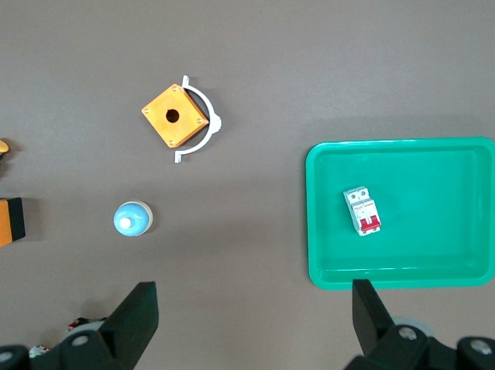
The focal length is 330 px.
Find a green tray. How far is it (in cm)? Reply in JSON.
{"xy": [433, 187], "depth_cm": 59.0}
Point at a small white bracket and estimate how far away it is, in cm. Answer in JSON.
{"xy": [214, 126], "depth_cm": 57.7}
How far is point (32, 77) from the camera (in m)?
0.59
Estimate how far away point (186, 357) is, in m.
0.63
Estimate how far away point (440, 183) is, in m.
0.59
